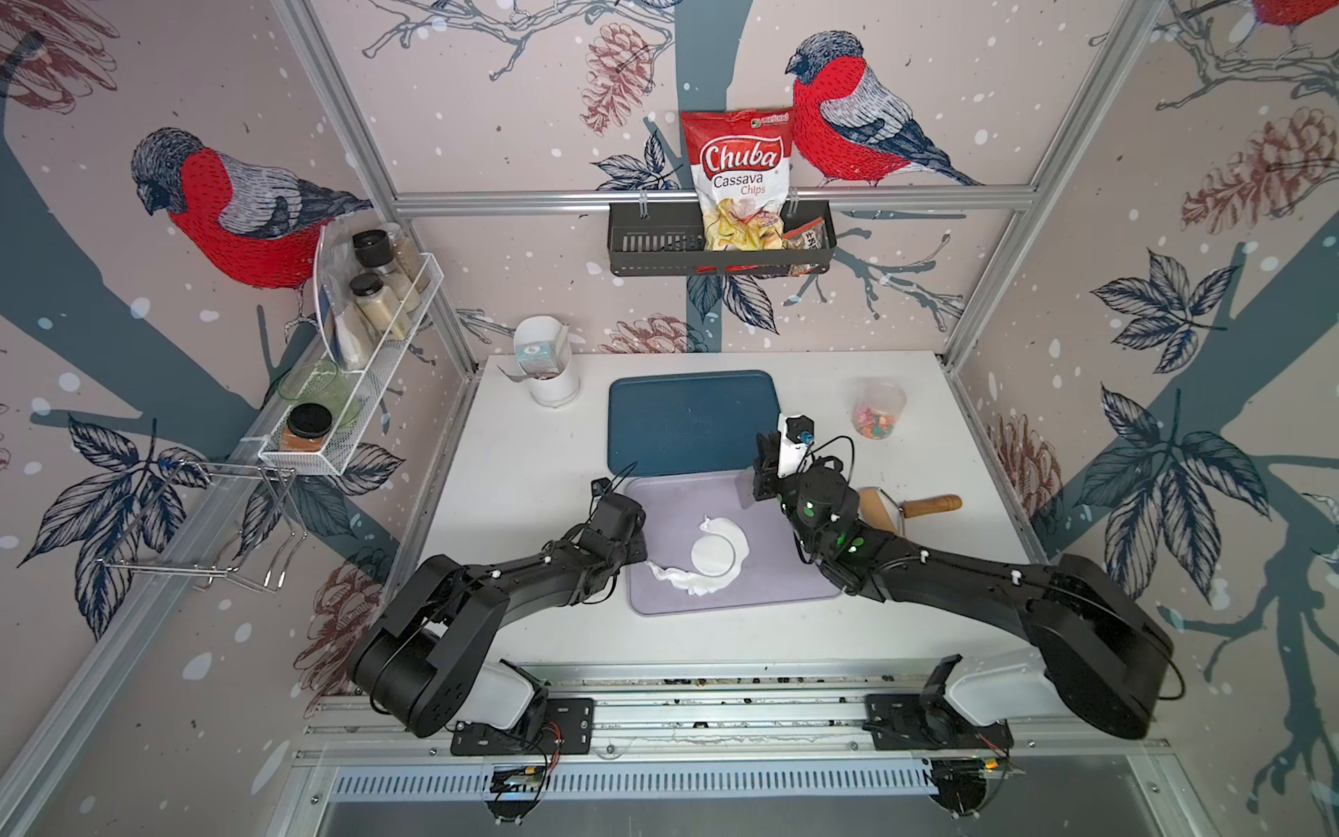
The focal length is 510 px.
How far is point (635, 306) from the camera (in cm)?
117.6
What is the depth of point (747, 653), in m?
0.815
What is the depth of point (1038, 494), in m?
0.980
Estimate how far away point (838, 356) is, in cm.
123.9
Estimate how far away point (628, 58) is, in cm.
80.4
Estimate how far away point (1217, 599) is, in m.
0.659
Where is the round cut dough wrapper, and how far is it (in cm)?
(713, 555), 91.1 cm
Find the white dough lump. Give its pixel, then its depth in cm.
(699, 584), 86.8 cm
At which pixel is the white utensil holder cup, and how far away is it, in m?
(559, 390), 1.121 m
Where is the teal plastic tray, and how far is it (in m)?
(662, 424), 1.097 m
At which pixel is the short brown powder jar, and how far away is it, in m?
(307, 424), 0.603 m
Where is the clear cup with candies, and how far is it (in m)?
(877, 406), 1.038 m
